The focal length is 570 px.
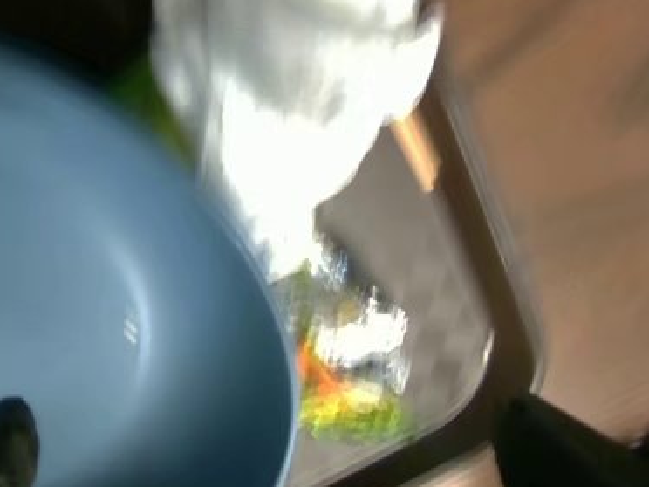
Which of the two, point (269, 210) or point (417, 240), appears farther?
point (417, 240)

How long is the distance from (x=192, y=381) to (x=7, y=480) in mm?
106

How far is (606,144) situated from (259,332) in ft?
0.453

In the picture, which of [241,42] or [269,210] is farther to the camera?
[269,210]

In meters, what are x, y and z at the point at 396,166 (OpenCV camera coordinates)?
(0.023, -0.025, 0.185)

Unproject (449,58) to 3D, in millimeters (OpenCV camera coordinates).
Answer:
(38, -58, 180)

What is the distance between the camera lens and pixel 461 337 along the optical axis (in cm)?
22.1

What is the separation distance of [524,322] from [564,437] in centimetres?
14.3

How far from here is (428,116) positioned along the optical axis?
7.05 inches

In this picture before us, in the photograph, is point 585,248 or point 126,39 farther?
point 585,248

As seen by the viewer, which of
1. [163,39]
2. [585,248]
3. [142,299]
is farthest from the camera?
[585,248]

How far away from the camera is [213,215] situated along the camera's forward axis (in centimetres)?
13.2

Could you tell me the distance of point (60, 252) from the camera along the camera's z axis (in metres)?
0.168

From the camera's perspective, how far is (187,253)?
164mm

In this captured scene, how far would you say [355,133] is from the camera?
0.148 m

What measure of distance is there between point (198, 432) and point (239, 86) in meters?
0.118

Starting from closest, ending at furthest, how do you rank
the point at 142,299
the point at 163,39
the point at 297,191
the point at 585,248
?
the point at 163,39
the point at 297,191
the point at 142,299
the point at 585,248

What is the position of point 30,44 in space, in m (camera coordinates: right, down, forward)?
(-0.080, -0.054, 0.144)

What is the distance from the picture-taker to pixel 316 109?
0.469 feet

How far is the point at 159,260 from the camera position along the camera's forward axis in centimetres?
17.0

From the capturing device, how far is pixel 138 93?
0.476 ft

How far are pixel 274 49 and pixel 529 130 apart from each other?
0.332 ft

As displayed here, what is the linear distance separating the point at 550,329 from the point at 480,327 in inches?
1.31
